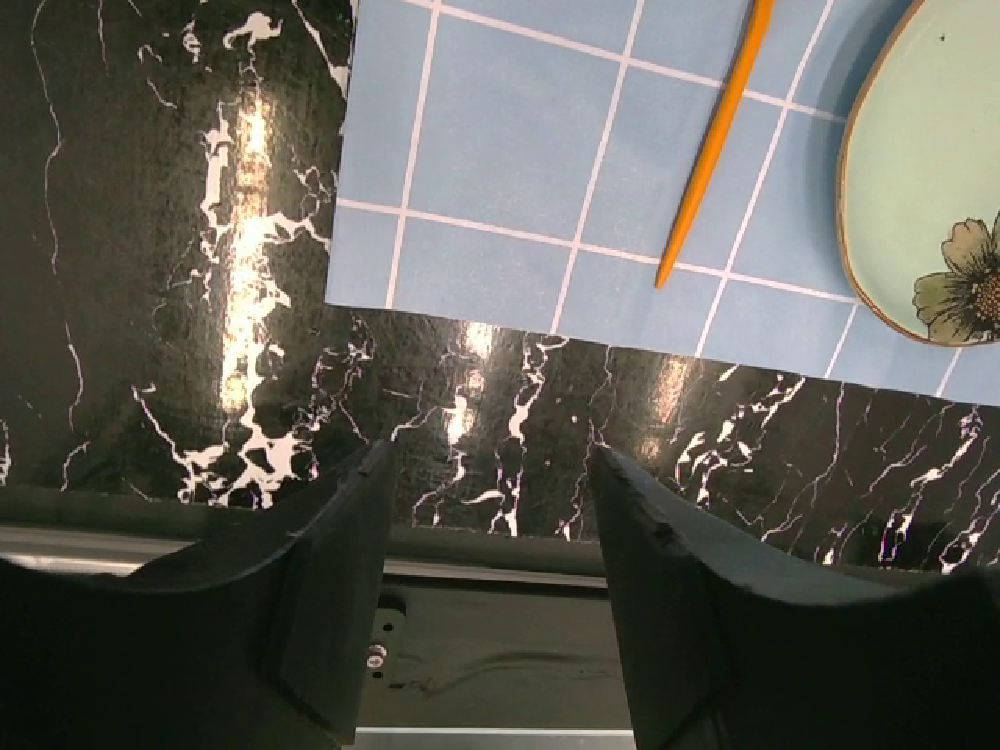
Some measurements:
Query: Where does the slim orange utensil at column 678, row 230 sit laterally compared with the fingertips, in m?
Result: Around 0.087 meters right.
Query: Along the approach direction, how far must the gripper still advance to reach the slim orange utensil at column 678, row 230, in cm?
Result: It's 16.5 centimeters.
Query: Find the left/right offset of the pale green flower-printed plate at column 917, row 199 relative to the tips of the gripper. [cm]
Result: My estimate is 20.8 centimeters right.
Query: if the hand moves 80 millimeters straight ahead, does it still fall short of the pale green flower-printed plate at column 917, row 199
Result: Yes.
